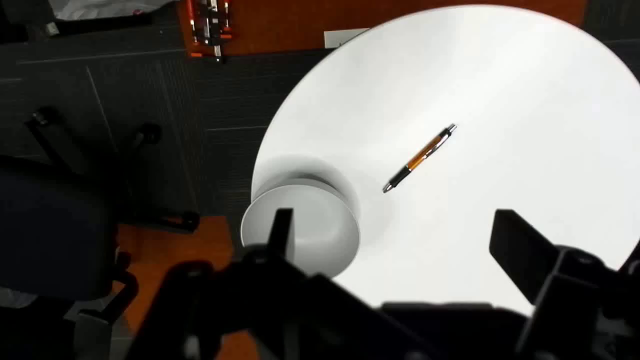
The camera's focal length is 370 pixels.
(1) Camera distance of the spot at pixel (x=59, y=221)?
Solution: approximately 0.97 meters
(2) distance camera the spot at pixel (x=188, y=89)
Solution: approximately 1.23 meters
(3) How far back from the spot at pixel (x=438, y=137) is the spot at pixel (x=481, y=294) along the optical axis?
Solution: approximately 0.12 meters
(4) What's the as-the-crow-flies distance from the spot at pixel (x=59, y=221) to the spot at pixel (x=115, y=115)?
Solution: approximately 0.47 meters
